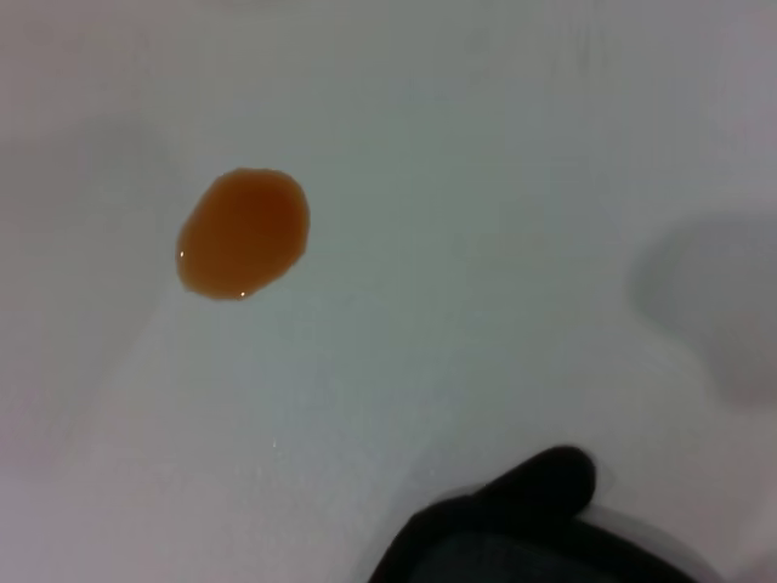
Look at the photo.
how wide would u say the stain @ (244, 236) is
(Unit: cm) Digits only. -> 3.6
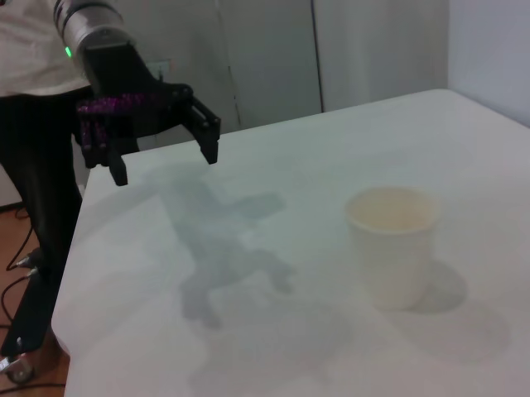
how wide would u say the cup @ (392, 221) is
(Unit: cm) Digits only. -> 6.0
